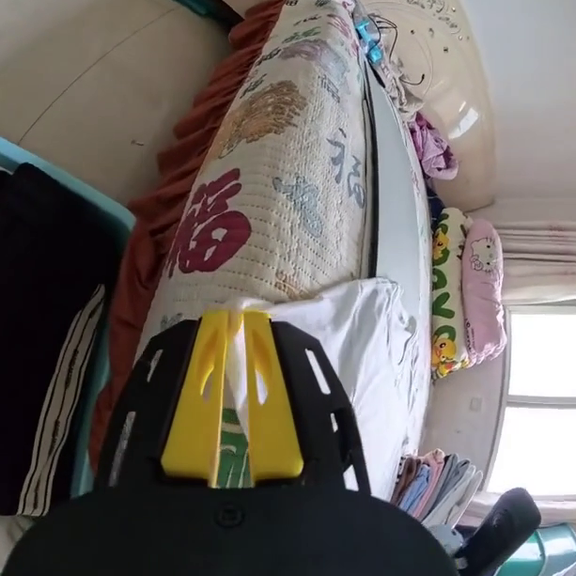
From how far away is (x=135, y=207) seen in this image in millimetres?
361

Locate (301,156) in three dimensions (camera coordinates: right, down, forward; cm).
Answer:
(1.9, -14.4, 27.4)

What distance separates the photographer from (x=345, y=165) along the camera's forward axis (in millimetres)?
347

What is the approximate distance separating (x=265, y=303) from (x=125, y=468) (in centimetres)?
15.5

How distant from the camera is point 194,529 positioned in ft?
0.120

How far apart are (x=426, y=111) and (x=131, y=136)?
1.547m

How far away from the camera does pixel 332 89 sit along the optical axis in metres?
0.373

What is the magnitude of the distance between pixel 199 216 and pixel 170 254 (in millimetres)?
55

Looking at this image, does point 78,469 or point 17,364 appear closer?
point 17,364

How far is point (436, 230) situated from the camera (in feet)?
4.761

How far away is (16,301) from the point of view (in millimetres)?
153

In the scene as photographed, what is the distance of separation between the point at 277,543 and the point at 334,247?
0.270m

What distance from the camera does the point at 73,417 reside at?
0.676 feet

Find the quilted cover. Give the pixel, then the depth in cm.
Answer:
(271, 167), 24.9 cm

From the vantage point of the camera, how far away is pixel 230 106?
41.4 centimetres

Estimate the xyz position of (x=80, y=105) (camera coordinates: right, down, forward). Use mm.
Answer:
(-440, -435, 391)

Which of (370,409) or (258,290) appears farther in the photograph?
(370,409)

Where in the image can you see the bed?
(388,186)

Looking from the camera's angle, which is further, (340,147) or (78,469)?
(340,147)
